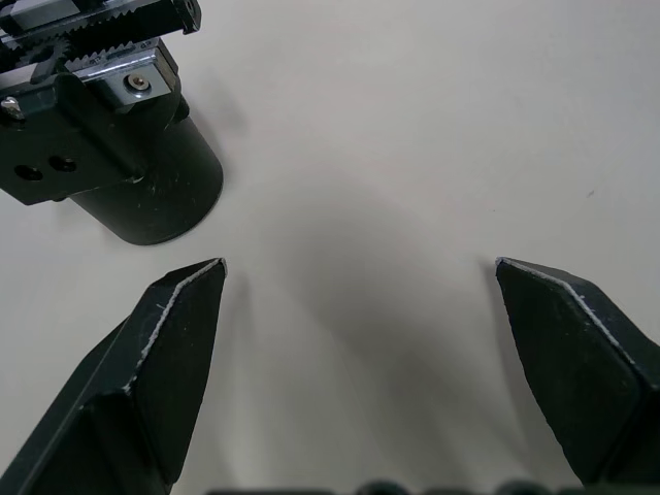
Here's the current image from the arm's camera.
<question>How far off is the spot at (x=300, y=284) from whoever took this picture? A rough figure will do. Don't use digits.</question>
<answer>one hundred fourteen millimetres</answer>
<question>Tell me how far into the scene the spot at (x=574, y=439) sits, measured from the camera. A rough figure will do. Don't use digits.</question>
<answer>seventy millimetres</answer>
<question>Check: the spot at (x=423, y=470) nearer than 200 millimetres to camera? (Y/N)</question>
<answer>Y</answer>
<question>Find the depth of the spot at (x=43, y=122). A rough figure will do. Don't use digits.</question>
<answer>eighty millimetres</answer>
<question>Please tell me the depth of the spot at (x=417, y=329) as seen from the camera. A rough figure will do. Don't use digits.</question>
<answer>one hundred one millimetres</answer>
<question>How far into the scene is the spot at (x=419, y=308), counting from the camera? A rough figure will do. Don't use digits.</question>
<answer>one hundred three millimetres</answer>
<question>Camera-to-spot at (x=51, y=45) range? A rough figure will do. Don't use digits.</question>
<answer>ninety-one millimetres</answer>
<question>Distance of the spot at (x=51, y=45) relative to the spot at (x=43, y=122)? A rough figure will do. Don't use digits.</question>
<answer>twenty-three millimetres</answer>
